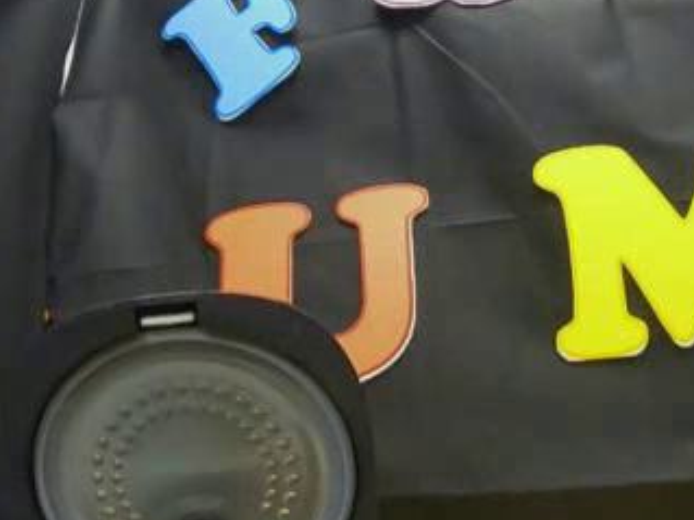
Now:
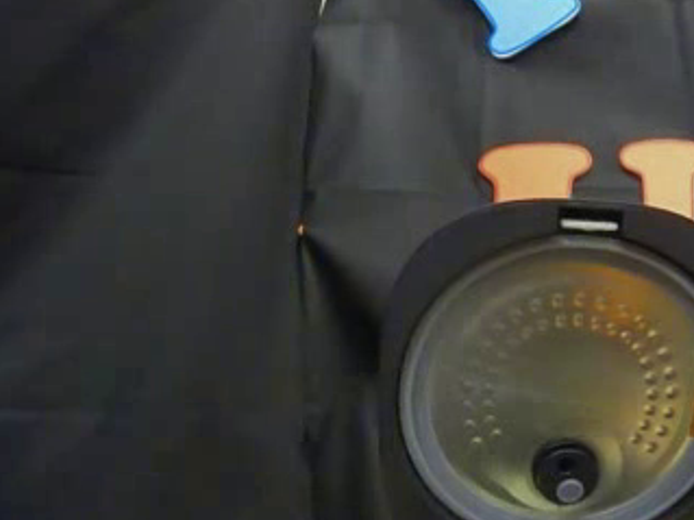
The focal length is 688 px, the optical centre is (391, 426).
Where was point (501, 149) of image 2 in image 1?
[226, 214]
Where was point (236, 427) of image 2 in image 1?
[5, 512]
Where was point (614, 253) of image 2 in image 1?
[199, 341]
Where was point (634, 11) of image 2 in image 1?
[352, 57]
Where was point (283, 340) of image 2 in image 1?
hidden
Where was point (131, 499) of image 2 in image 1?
out of view
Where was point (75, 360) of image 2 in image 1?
out of view
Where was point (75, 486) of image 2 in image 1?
out of view
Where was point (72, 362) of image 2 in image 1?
out of view
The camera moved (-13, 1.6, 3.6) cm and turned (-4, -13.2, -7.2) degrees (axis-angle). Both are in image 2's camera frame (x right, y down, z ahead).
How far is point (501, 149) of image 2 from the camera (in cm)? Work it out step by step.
Same point in image 1: (226, 214)
Lens distortion: too large to triangulate
Depth ≈ 87.8 cm
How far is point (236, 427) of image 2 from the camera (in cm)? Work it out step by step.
Same point in image 1: (5, 512)
Lens distortion: too large to triangulate
Depth ≈ 94.3 cm
